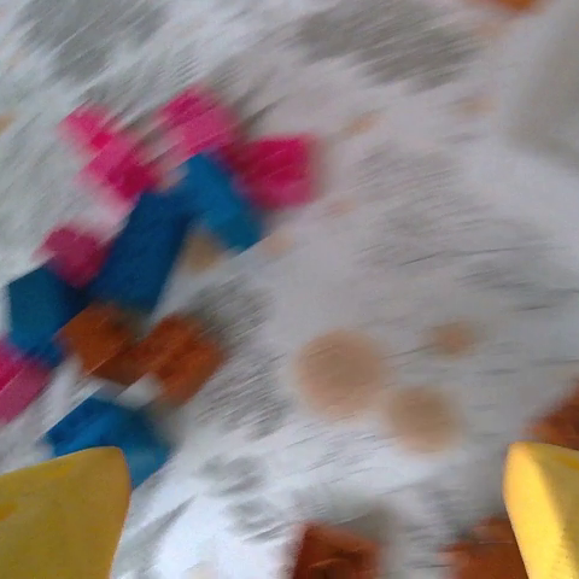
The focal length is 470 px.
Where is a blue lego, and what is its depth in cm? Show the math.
Location: (99, 422)
Edges: (61, 419), (165, 460)
Size in pixels = sqrt((165 - 61)^2 + (460 - 419)^2) = 112 px
True size: about 4.9 cm
Depth = focal length * true size / size in pixels = 470 * 4.9 / 112 = 20.6 cm
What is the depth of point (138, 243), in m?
0.250
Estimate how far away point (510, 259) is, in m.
0.220
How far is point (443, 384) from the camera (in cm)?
20.6
